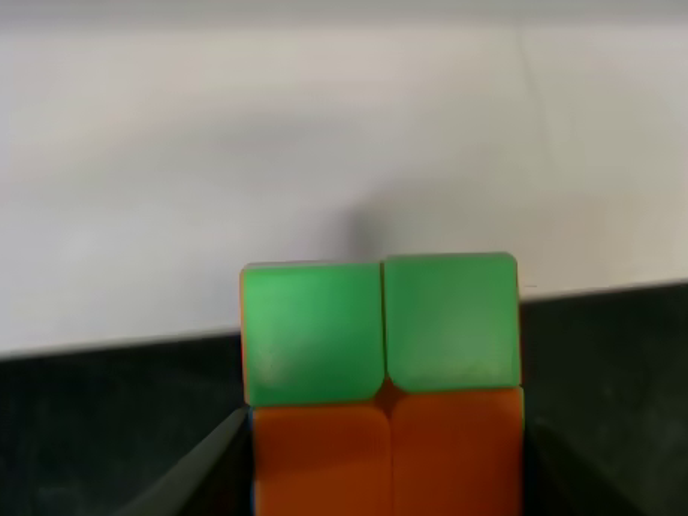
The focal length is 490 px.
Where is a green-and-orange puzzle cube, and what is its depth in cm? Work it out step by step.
Location: (376, 352)
Endpoints: (248, 401), (520, 394)
Size in the image = √((520 − 248)² + (401 − 394)²) = 272 px
Physical size ≈ 4.6 cm
Depth = focal length × physical size ÷ size in the image = 490 × 4.6 ÷ 272 = 8.3 cm
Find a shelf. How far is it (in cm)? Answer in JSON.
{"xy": [362, 135], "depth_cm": 22.6}
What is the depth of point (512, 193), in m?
0.231
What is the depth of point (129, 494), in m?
0.255
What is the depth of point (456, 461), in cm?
8.1
